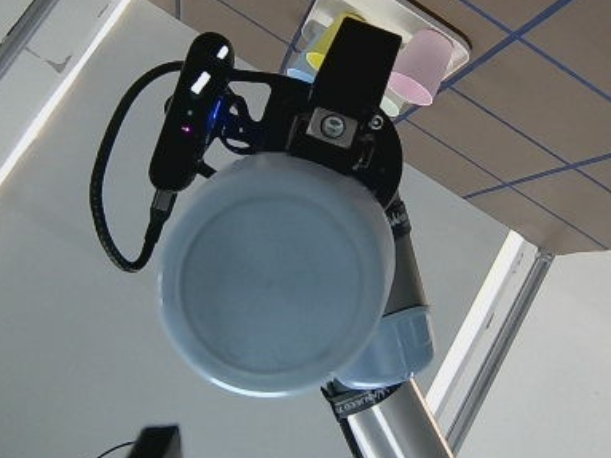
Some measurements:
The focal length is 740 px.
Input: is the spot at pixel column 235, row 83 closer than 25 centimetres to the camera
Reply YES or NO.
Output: NO
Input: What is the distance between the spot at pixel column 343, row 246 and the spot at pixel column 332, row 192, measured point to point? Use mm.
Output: Around 14 millimetres.
